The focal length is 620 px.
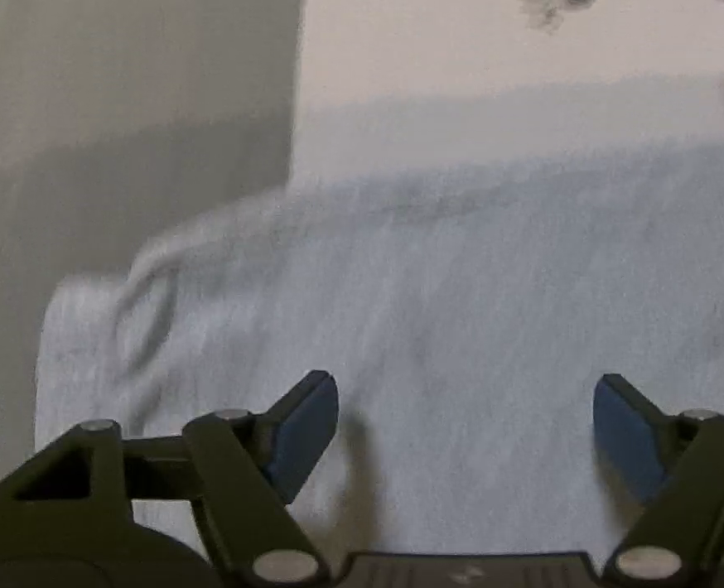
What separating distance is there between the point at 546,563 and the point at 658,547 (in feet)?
0.04

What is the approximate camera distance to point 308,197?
0.734ft

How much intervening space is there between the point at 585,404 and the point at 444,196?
3.41 inches

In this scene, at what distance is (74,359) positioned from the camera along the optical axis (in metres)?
0.22

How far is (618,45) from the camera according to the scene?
0.23 m

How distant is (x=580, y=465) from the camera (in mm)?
173

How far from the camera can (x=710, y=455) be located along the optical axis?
0.08 metres

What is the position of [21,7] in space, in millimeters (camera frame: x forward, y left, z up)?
(326, 232, 176)

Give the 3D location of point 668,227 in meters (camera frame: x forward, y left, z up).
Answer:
(0.191, -0.104, 0.022)

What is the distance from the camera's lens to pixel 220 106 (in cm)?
25.1

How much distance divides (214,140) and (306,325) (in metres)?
0.09

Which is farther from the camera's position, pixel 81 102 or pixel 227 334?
pixel 81 102

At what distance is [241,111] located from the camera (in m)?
0.25

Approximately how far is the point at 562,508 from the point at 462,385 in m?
0.05

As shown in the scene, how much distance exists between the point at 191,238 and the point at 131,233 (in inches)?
1.31

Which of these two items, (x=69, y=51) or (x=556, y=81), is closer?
(x=556, y=81)

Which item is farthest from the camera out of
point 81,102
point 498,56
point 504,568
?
point 81,102

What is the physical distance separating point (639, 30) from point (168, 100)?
212 mm

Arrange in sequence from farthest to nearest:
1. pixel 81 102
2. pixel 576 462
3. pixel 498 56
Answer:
pixel 81 102, pixel 498 56, pixel 576 462

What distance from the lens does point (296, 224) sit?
222 mm

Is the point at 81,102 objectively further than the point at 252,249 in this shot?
Yes

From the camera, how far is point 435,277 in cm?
20.4

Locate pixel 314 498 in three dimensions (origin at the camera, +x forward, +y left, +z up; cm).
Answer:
(18.8, 1.6, -6.4)
